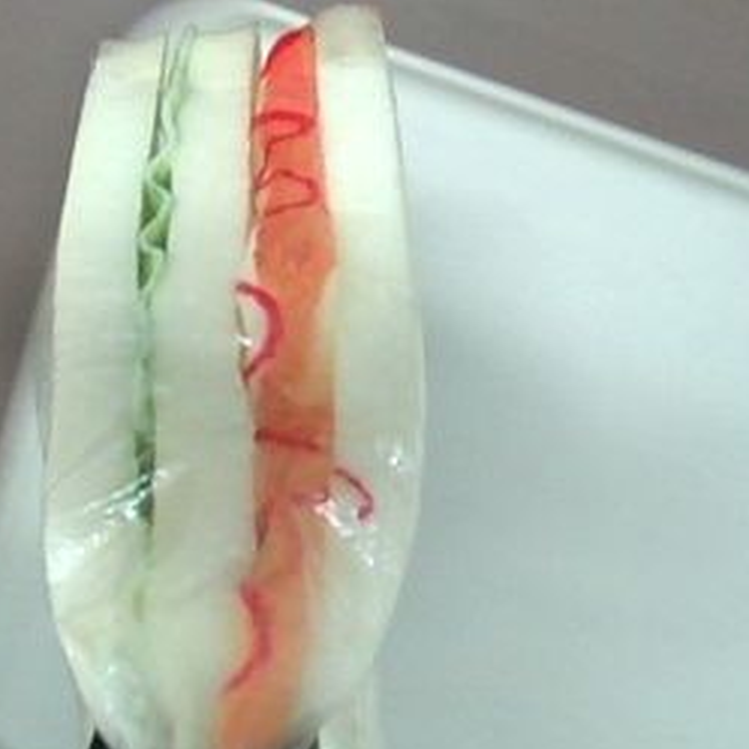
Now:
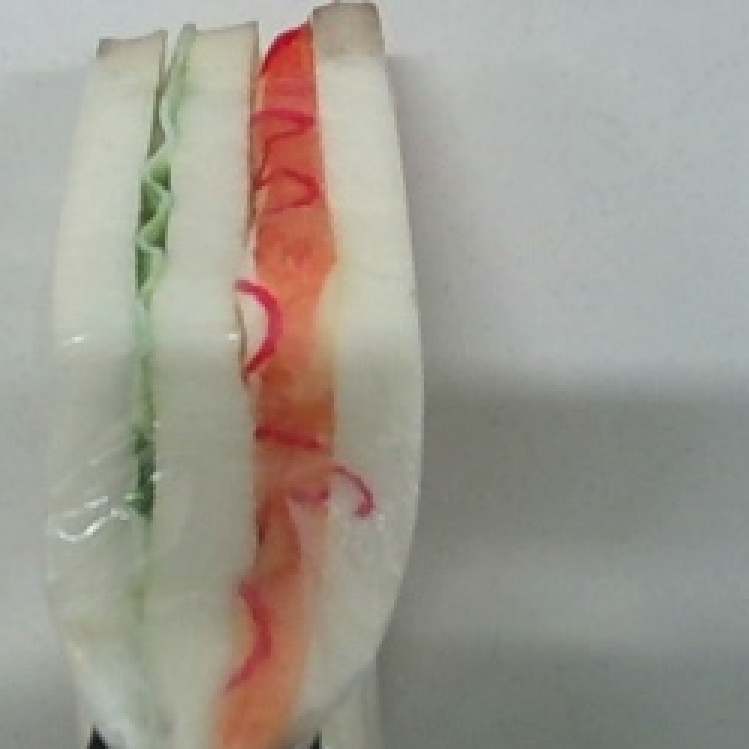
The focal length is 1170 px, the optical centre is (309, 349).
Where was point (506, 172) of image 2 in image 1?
[741, 454]
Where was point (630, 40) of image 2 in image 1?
out of view
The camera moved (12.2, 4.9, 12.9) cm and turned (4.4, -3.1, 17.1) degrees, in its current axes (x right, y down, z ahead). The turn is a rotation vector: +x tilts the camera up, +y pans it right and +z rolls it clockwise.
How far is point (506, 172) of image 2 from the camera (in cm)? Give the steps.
Match in image 1: (741, 454)
Lens distortion: small
Without the rotation = (741, 454) rotated by (-4.4, 3.1, -17.1) degrees = (842, 402)
Parallax in x = 842 - 506 = 336 px
Pixels from centre = 842 - 309 = 533 px
Depth = (focal length * move right - pixels from centre * move ahead) / parallax = (1170 * 12.2 - 533 * 12.9) / 336 = (14274 - 6875.7) / 336 = 7398.3 / 336 = 22.0 cm
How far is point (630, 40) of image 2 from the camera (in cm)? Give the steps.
Match in image 1: out of view, so can't triangulate
Estimated depth ~ 21.6 cm
